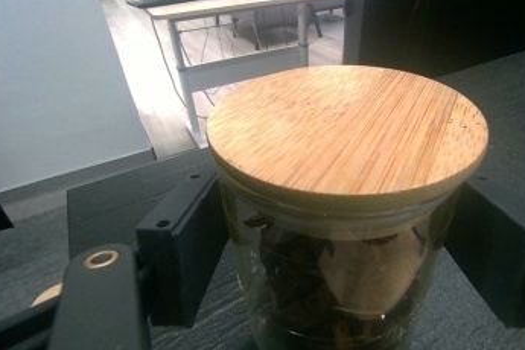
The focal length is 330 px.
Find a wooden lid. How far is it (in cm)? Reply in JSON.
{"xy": [338, 139], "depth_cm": 6.4}
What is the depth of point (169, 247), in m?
0.067
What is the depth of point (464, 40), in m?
1.356
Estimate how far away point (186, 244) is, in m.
0.071
